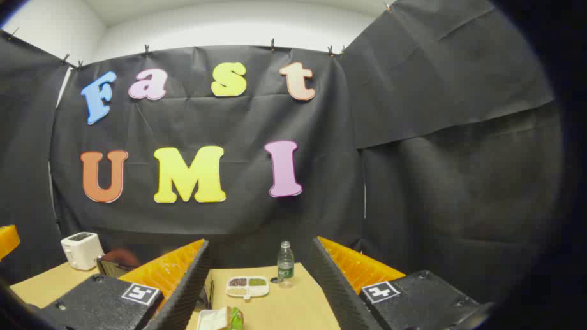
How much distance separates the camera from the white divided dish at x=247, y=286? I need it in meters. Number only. 0.632
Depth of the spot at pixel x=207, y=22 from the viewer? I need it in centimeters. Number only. 106.0
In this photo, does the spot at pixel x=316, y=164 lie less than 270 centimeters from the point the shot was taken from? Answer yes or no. yes
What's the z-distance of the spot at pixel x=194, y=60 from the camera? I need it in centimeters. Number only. 98.0
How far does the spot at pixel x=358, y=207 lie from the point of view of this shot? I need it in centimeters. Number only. 111.5
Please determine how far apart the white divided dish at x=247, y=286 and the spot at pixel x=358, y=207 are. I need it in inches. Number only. 29.9
